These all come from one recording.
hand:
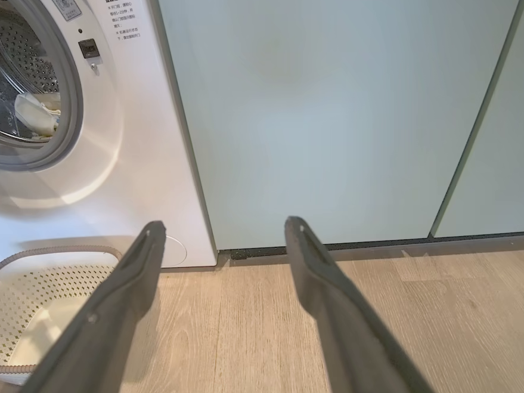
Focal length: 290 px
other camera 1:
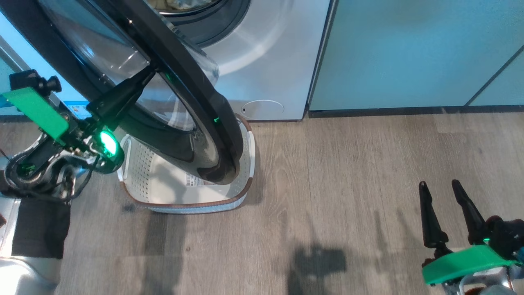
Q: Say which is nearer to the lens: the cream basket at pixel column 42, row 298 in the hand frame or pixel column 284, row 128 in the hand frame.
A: Pixel column 284, row 128 in the hand frame
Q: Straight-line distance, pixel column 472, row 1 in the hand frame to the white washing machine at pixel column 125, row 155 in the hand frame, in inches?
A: 19.6 inches
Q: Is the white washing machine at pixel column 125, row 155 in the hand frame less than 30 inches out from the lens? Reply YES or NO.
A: YES
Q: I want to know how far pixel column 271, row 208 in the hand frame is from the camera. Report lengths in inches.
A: 21.1 inches
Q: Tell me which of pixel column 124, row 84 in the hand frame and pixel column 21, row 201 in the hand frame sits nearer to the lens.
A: Pixel column 124, row 84 in the hand frame
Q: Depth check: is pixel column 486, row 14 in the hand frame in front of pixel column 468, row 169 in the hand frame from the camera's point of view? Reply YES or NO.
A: YES
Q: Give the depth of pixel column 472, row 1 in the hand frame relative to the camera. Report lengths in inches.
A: 13.6 inches
